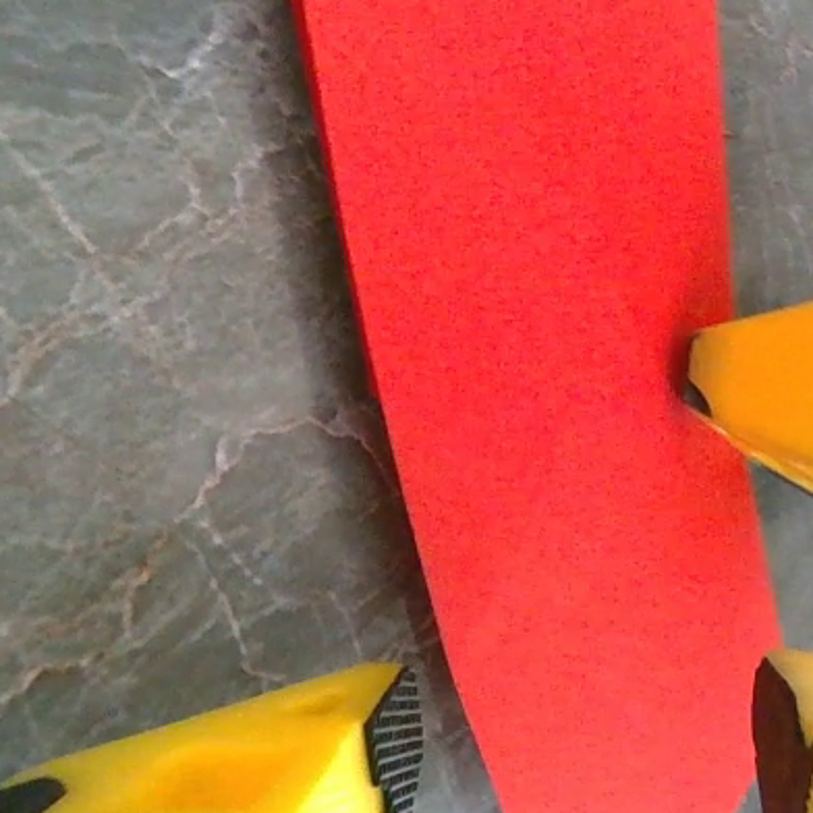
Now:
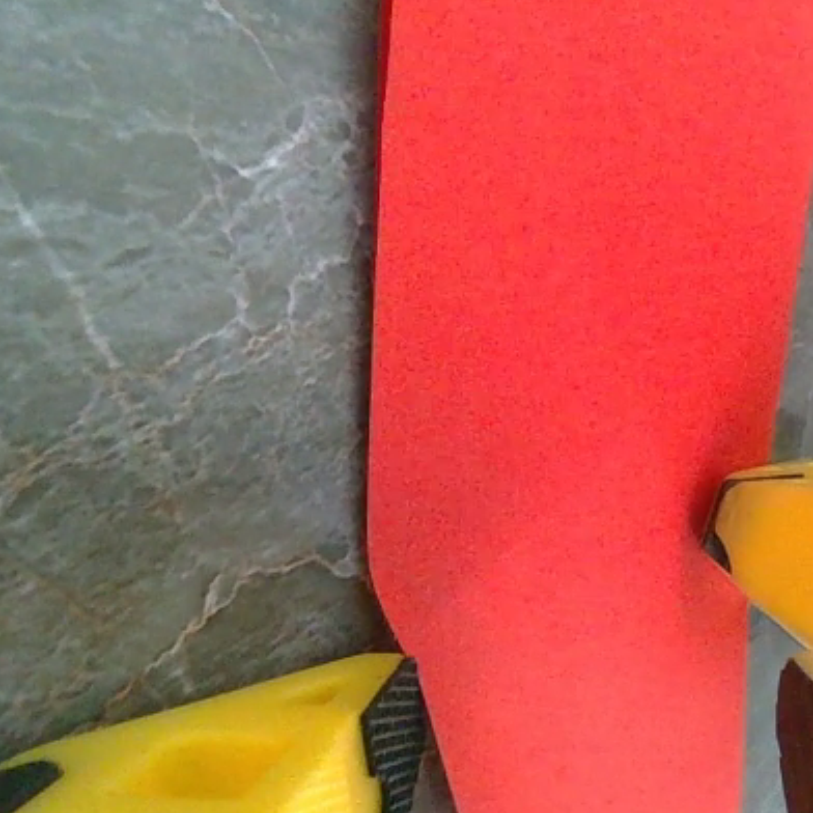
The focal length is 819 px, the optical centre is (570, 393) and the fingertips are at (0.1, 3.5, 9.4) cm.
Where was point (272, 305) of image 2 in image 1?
[222, 191]
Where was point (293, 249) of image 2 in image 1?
[230, 140]
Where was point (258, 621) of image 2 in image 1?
[268, 476]
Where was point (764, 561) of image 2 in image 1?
[737, 395]
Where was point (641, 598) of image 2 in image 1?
[634, 456]
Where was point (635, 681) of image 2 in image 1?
[641, 544]
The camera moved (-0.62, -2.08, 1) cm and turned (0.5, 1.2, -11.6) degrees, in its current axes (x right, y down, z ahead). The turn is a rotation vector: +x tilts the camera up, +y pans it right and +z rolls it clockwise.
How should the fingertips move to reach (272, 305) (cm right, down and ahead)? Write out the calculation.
Match in image 1: (222, 191)
Lens distortion: small
With the camera's turn undone = (222, 191) rotated by (-0.5, -1.2, 11.6) degrees = (250, 129)
Shift in y = 129 - 305 = -176 px
Pixels from centre = 129 - 393 = -264 px
Depth = (focal length * move down - pixels from centre * move ahead) / shift = (819 * (-2.08) - (-264) * 1) / (-176) = (-1703.52 - (-264)) / (-176) = -1439.52 / (-176) = 8.2 cm
Right of the camera = (x - centre x) * depth / focal length = (272 - 570) * 8.2 / 819 = -3.0 cm
Down from the camera = (y - centre y) * depth / focal length = (305 - 393) * 8.2 / 819 = -0.9 cm
From the fingertips = (right, down, depth) - fingertips = (-3.0, -0.9, 8.2) - (0.1, 3.5, 9.4) = (-3.1, -4.4, -1.2) cm
Between the fingers? no
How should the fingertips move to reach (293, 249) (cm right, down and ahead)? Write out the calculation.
Match in image 1: (230, 140)
Lens distortion: small
With the camera's turn undone = (230, 140) rotated by (-0.5, -1.2, 11.6) degrees = (269, 81)
Shift in y = 81 - 249 = -168 px
Pixels from centre = 81 - 393 = -312 px
Depth = (focal length * move down - pixels from centre * move ahead) / shift = (819 * (-2.08) - (-312) * 1) / (-168) = (-1703.52 - (-312)) / (-168) = -1391.52 / (-168) = 8.3 cm
Right of the camera = (x - centre x) * depth / focal length = (293 - 570) * 8.3 / 819 = -2.8 cm
Down from the camera = (y - centre y) * depth / focal length = (249 - 393) * 8.3 / 819 = -1.5 cm
From the fingertips = (right, down, depth) - fingertips = (-2.8, -1.5, 8.3) - (0.1, 3.5, 9.4) = (-2.9, -5.0, -1.1) cm
Between the fingers? no
